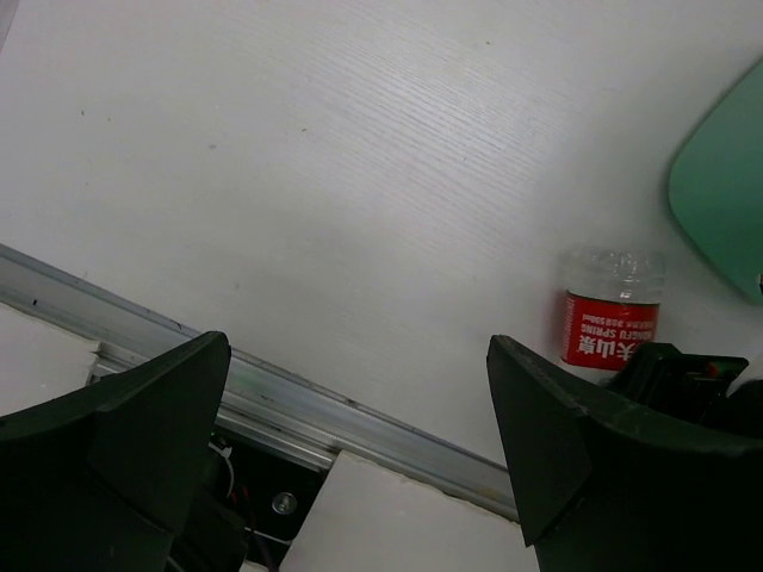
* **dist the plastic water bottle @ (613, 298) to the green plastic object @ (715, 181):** 0.123 m.
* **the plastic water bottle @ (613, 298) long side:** 0.107 m.
